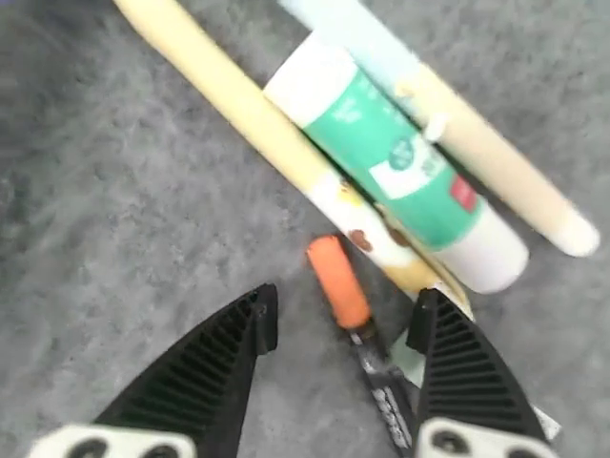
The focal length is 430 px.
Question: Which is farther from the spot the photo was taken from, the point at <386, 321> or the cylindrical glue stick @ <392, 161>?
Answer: The point at <386, 321>.

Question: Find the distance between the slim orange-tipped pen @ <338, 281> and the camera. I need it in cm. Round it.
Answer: 12 centimeters.

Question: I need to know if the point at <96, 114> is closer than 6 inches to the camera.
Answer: Yes.

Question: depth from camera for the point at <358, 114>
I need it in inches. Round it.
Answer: 4 inches.

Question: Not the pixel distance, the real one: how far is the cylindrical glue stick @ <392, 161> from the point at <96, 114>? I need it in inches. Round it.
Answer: 3 inches.

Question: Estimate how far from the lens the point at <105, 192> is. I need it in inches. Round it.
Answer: 4 inches.

